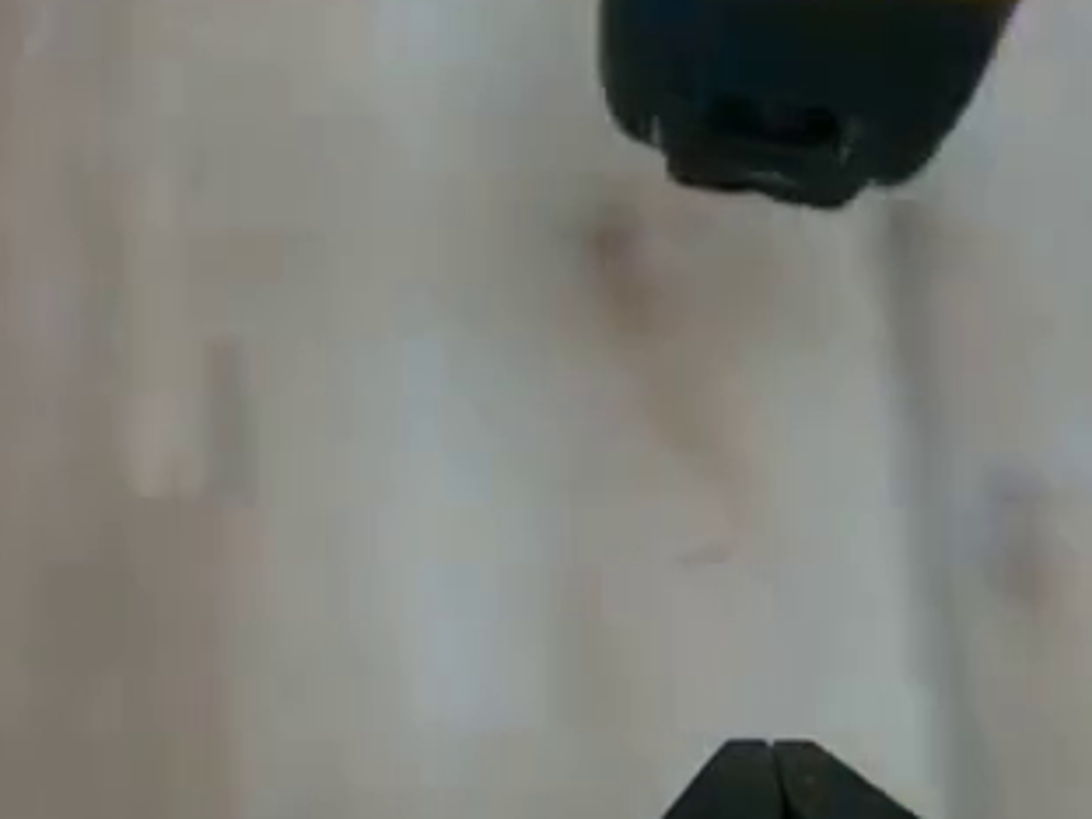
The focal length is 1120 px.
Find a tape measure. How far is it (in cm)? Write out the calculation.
Position in the image: (796, 57)
Endpoints: (603, 77), (981, 77)
Apparent size = 981 - 603 = 378 px
Physical size ≈ 4.2 cm
Distance from the camera = focal length * physical size / apparent size = 1120 * 4.2 / 378 = 12.4 cm
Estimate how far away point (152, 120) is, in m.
0.20
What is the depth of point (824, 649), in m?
0.20
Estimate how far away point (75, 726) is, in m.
0.17
